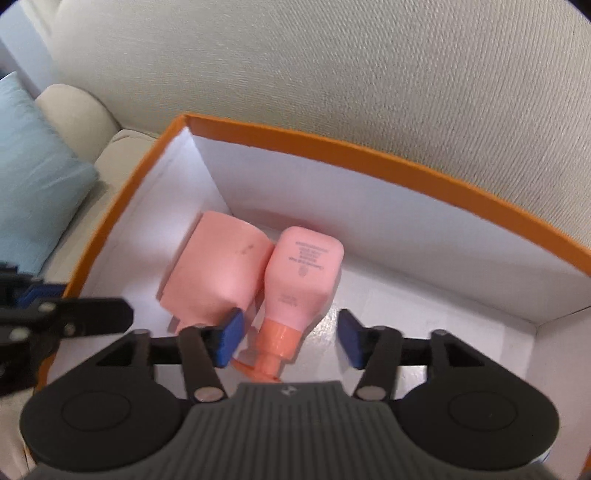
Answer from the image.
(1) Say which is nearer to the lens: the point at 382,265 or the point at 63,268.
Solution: the point at 382,265
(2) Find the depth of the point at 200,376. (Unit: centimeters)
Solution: approximately 6.5 centimeters
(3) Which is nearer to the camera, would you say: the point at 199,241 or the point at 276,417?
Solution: the point at 276,417
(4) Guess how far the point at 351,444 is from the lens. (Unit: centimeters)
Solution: approximately 4.0 centimeters
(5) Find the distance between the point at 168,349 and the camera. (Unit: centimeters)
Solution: approximately 8.6 centimeters
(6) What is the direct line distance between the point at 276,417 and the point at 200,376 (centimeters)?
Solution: approximately 2.7 centimeters
